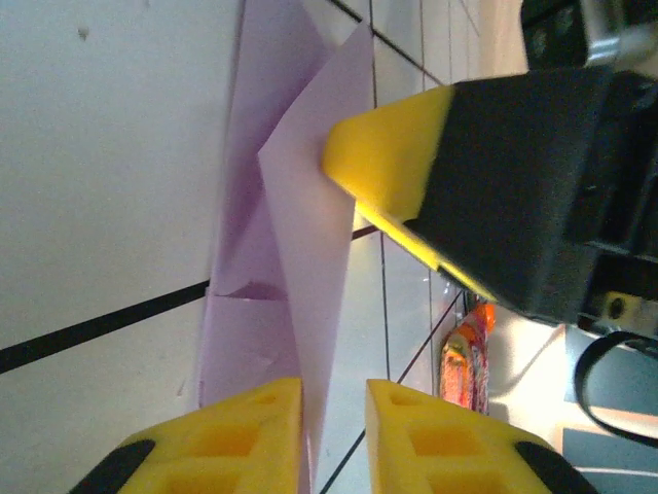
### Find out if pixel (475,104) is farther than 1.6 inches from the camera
yes

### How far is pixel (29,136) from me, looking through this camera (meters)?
0.070

